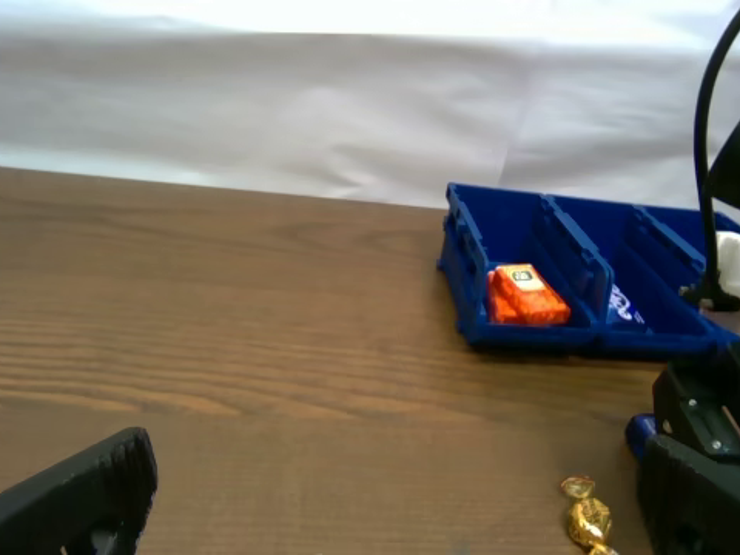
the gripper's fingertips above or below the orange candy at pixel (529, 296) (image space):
Below.
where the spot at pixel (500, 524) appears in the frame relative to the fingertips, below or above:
Below.
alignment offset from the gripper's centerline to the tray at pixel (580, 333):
Right 0.132m, down 0.134m.
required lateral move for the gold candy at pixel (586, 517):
Right.
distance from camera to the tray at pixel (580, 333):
0.381m.
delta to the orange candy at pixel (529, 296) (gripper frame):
Right 0.095m, down 0.114m, forward 0.281m.
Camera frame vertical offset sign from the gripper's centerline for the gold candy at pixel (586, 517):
Down.
